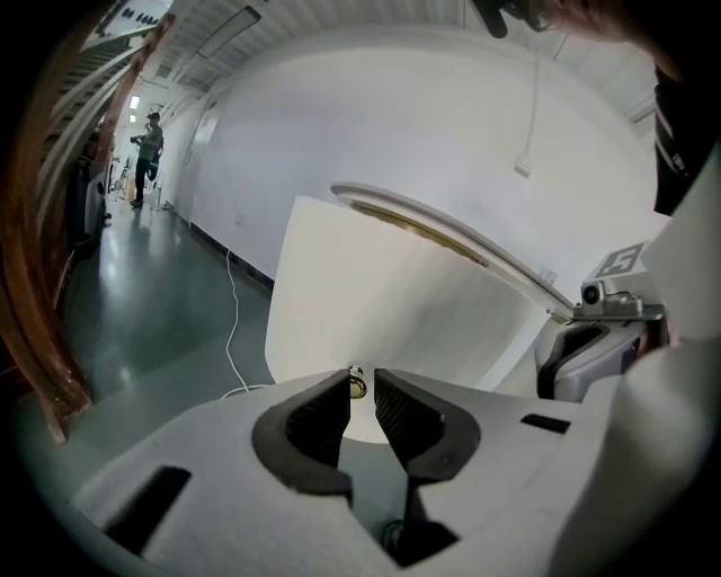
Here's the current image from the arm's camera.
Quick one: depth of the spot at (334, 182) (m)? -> The camera is 0.911 m from the spot at (334, 182).
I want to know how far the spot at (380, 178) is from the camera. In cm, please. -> Close to 82.3 cm.
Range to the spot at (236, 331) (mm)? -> 781 mm.
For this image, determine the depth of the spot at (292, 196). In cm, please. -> It's about 102.9 cm away.
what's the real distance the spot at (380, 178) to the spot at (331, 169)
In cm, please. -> Estimated: 31.7 cm.
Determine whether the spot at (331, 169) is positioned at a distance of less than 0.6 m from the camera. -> no
